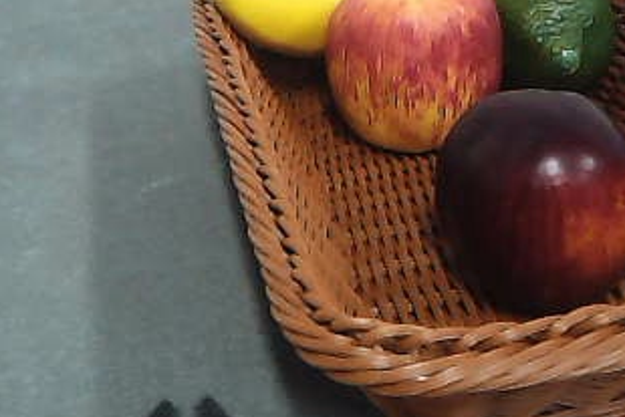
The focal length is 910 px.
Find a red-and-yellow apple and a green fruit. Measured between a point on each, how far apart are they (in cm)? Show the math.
Red-and-yellow apple: at (412, 35), depth ≈ 34.3 cm
Green fruit: at (557, 13), depth ≈ 36.8 cm
Difference in the image plane ≈ 6.5 cm
Depth difference = 36.8 − 34.3 = 2.5 cm
Straight-line distance = √(difference in the image plane² + depth difference²) = √(6.5² + 2.5²) = 7.0 cm
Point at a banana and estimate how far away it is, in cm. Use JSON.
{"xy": [279, 3], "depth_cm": 39.2}
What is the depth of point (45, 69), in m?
0.53
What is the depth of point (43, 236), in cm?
38.4
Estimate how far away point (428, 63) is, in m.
0.34
